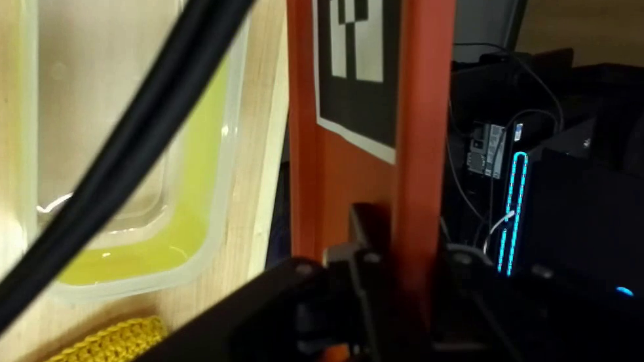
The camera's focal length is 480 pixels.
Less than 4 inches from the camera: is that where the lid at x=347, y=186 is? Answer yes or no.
no

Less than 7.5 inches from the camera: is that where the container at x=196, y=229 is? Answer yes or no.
no

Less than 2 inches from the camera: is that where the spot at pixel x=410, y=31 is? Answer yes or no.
no

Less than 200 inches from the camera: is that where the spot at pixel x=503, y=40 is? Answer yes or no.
yes

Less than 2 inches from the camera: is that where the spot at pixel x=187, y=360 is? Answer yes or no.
no

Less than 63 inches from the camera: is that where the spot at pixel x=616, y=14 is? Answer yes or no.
no

